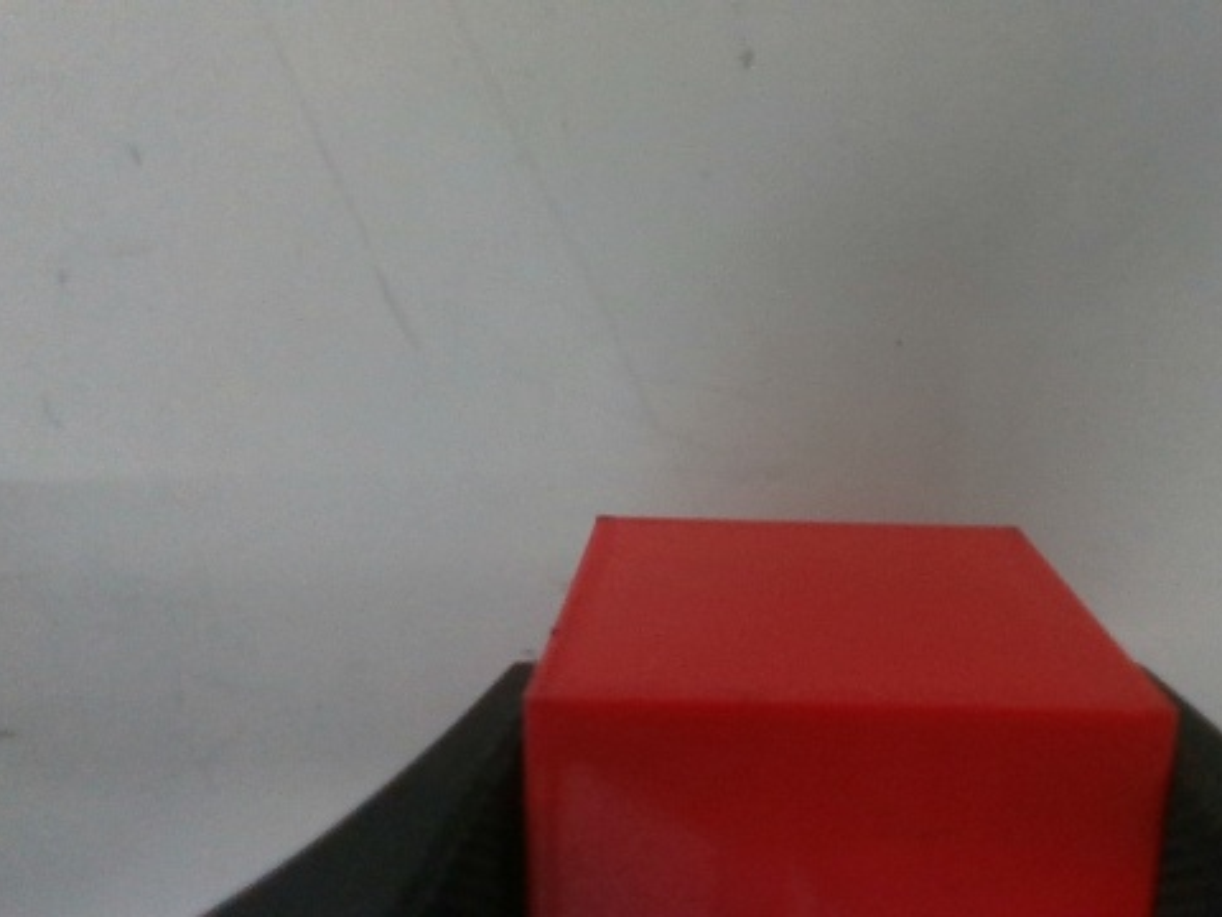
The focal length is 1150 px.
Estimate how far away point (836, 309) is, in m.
0.157
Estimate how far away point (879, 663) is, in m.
0.103
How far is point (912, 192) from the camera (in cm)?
15.4
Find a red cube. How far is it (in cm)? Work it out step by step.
Position in the image: (849, 729)
Opposite edges: (525, 717), (1174, 717)
Apparent span = 1174 - 525 = 649 px
Physical span ~ 5.4 cm
Distance = focal length * physical span / apparent span = 1150 * 5.4 / 649 = 9.6 cm
